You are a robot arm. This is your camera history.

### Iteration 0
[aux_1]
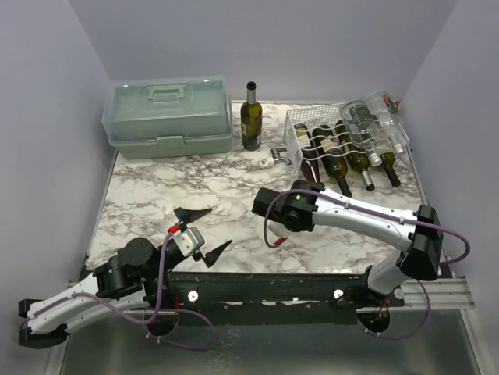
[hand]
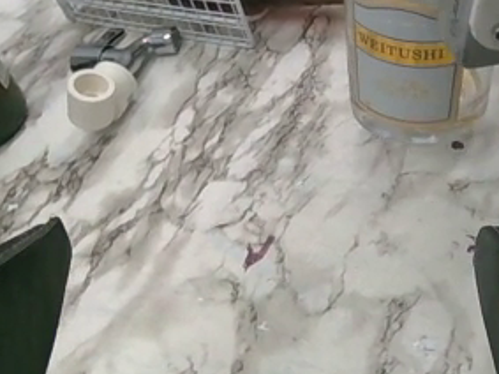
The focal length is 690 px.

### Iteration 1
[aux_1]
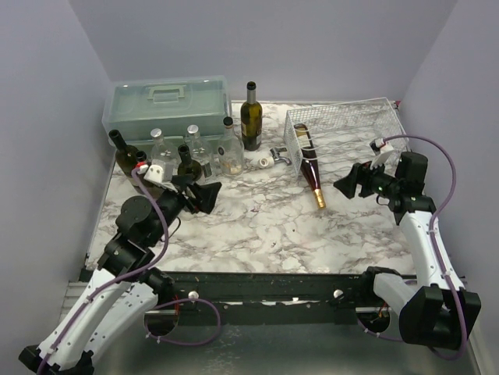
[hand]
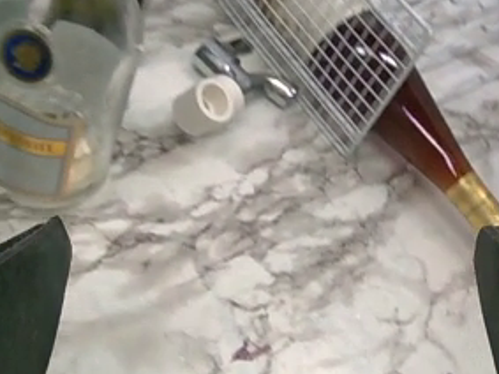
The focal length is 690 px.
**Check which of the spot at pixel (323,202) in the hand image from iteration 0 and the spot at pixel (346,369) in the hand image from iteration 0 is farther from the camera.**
spot at pixel (323,202) in the hand image from iteration 0

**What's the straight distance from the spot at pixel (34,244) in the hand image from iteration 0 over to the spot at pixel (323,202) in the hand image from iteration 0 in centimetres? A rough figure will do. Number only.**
32

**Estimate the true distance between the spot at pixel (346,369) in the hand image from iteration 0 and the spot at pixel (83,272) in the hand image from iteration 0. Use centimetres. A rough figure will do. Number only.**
19

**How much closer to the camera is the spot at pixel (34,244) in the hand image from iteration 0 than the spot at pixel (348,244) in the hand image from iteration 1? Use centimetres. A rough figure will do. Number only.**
39

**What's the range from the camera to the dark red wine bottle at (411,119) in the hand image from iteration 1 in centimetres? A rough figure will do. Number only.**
54

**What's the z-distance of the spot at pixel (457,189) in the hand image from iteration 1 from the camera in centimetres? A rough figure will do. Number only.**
54

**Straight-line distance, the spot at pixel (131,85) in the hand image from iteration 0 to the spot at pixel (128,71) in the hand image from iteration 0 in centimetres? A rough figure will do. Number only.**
1

